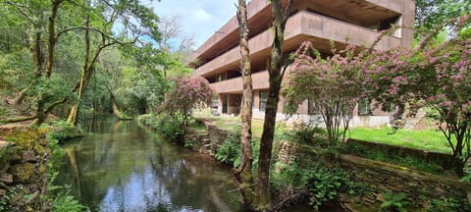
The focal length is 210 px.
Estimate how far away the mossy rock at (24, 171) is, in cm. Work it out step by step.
Opposite edges: (12, 172), (36, 172)
Actual span ≈ 30.5 cm
Apparent span = 36 − 12 = 24 px
Distance = focal length × actual span ÷ apparent span = 210 × 30.5 ÷ 24 = 266.9 cm
